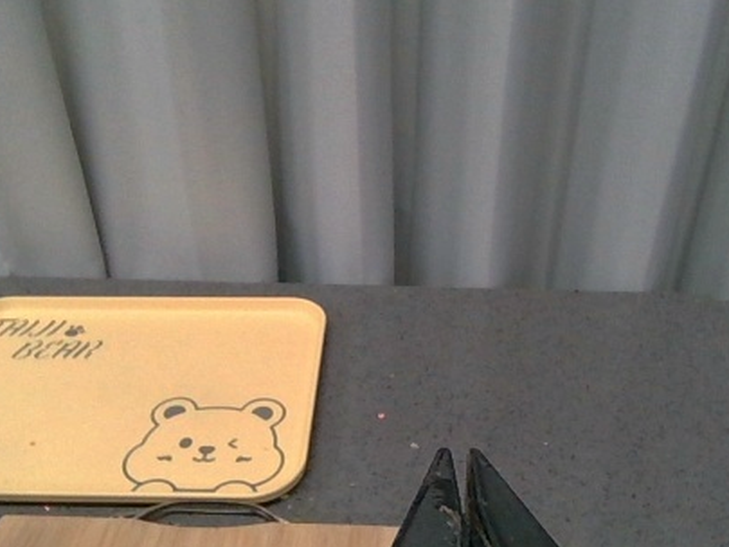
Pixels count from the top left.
pixel (27,270) camera range: 68.7 centimeters
sensor-to-pixel (9,144) distance: 60.6 centimeters
camera range to pixel (639,78): 58.5 centimeters
viewer distance to pixel (483,139): 61.7 centimeters
